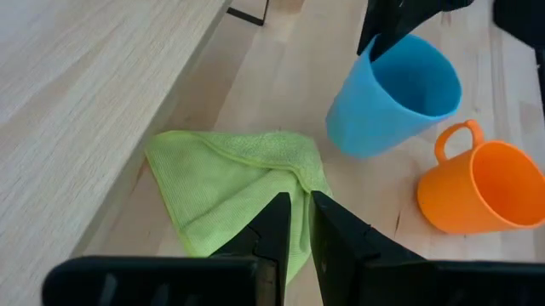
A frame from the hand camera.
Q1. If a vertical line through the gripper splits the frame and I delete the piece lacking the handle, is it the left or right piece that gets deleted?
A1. left

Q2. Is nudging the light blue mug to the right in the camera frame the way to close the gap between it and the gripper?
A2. no

